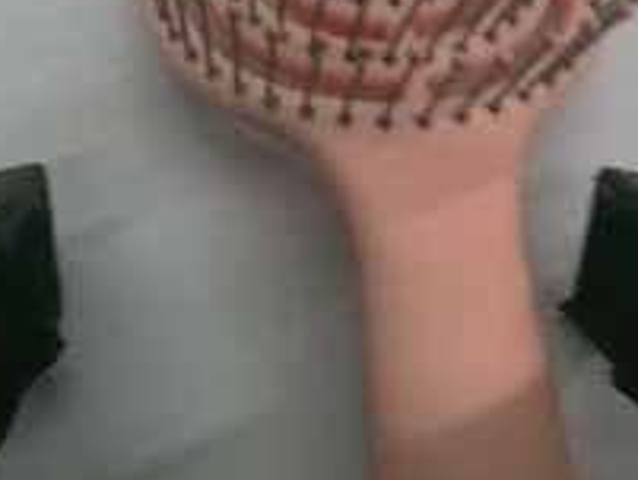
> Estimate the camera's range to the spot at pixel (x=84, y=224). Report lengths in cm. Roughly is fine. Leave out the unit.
10
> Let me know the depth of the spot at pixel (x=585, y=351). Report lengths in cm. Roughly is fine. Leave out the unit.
10
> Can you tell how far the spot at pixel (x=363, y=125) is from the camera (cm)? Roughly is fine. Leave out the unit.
9
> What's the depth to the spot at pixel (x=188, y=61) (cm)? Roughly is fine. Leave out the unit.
10
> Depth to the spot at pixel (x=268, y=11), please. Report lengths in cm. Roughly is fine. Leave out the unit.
9
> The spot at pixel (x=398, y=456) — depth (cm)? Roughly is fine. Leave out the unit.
8
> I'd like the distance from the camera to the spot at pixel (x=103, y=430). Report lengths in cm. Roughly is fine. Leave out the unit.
10
